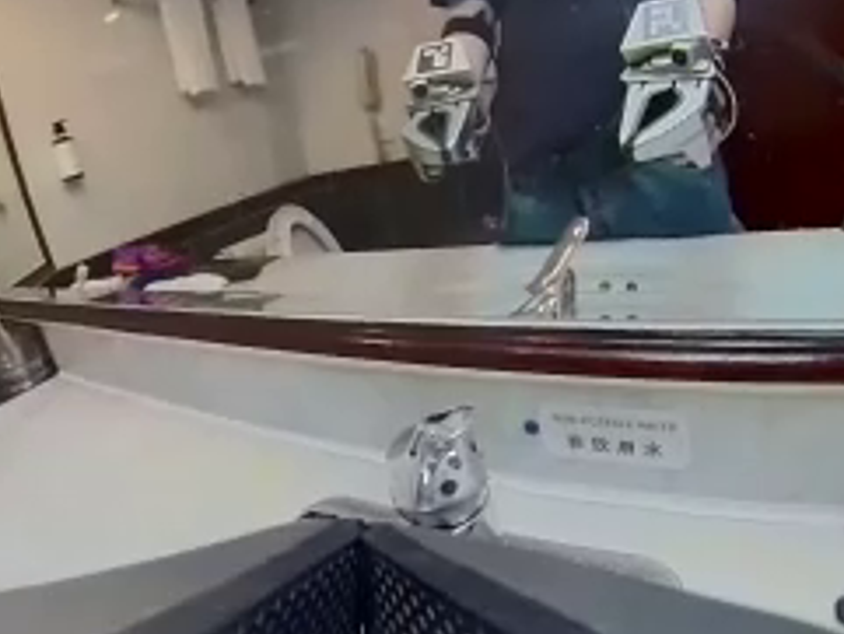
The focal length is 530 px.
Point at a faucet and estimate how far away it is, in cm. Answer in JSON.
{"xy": [439, 471], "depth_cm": 26.6}
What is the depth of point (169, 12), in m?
1.596
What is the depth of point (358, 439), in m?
0.452
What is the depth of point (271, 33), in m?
2.014
